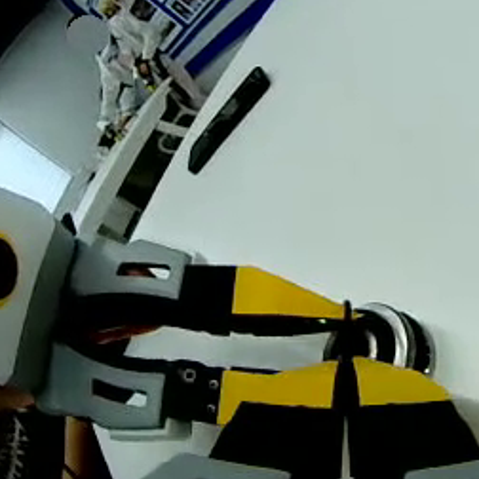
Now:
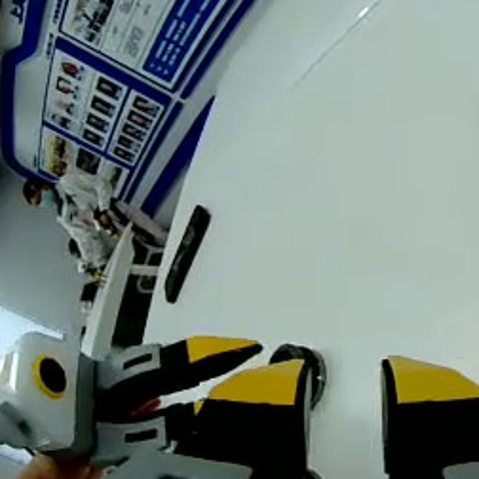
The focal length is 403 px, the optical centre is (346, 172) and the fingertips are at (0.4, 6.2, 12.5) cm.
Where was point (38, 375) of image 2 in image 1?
out of view
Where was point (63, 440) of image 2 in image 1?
out of view
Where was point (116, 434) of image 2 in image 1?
[80, 374]
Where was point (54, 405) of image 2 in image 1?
out of view
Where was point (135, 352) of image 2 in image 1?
[144, 253]
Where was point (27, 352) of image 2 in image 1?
out of view
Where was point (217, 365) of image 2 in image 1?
[268, 326]
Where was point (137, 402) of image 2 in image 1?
[122, 321]
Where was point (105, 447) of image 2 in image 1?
[58, 390]
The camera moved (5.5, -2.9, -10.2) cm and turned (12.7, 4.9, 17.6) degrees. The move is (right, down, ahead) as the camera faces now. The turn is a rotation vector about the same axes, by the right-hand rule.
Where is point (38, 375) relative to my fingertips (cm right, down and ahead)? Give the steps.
Match in image 1: out of view, so can't triangulate
Depth ≈ 16.4 cm
Right of the camera ≈ -18.2 cm
Down from the camera ≈ 12.1 cm
From the fingertips = (right, down, depth) - fingertips = (-18.2, 12.1, 16.4) - (0.4, 6.2, 12.5) = (-18.6, 5.9, 3.9) cm
Between the fingers? no
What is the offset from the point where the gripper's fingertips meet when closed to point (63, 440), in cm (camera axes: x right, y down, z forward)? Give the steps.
Match in image 1: out of view, so can't triangulate
Depth ≈ 15.0 cm
Right of the camera ≈ -16.3 cm
Down from the camera ≈ 15.5 cm
From the fingertips = (right, down, depth) - fingertips = (-16.3, 15.5, 15.0) - (0.4, 6.2, 12.5) = (-16.7, 9.3, 2.5) cm
Between the fingers? no
